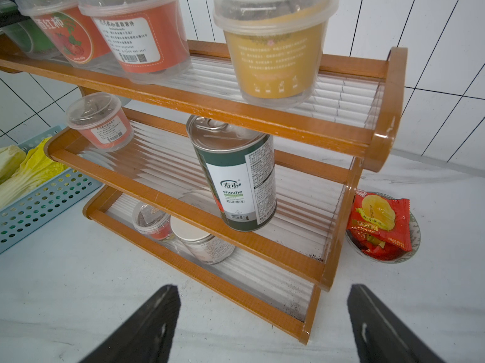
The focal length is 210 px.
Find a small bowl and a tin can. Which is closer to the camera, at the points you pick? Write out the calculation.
Small bowl: at (413, 225), depth ≈ 34.2 cm
Tin can: at (235, 151), depth ≈ 16.6 cm
Compare the depths: 16.6 < 34.2
Answer: tin can
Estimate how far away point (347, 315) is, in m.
0.324
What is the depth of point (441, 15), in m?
0.330
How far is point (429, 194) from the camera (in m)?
0.431
